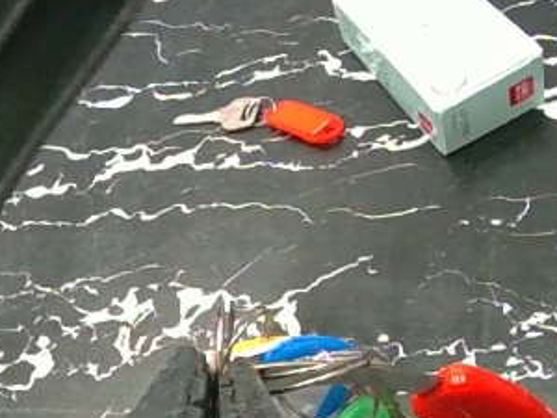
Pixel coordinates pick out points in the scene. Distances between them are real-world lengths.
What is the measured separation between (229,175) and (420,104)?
107mm

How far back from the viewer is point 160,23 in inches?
21.26

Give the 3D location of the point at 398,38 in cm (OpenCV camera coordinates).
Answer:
(5.8, -8.2, 40.4)

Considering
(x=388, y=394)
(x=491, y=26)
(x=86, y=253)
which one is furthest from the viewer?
(x=86, y=253)

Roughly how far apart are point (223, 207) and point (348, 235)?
0.237 feet

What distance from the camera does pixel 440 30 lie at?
39.8 centimetres

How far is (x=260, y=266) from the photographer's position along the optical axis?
38.6cm

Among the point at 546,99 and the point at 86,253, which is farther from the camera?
the point at 86,253

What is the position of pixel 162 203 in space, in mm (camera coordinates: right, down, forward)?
(-63, -3, 433)

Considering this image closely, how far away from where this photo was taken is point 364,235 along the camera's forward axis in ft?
1.239

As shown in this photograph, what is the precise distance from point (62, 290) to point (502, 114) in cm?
23.7

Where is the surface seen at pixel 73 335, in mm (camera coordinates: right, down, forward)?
(-103, 64, 395)

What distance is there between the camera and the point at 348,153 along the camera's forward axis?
0.414 metres

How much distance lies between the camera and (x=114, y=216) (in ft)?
1.441

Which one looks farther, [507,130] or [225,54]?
[225,54]

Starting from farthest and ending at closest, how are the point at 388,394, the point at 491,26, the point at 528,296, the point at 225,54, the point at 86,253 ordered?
1. the point at 225,54
2. the point at 86,253
3. the point at 491,26
4. the point at 528,296
5. the point at 388,394

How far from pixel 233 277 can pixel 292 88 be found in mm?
126

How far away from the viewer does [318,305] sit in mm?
361

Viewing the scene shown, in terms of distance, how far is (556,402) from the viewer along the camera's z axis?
30.3 centimetres

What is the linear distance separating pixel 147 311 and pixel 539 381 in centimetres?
18.3

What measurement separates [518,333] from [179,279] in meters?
0.163

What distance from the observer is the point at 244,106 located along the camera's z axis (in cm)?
45.8

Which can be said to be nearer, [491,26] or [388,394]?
[388,394]
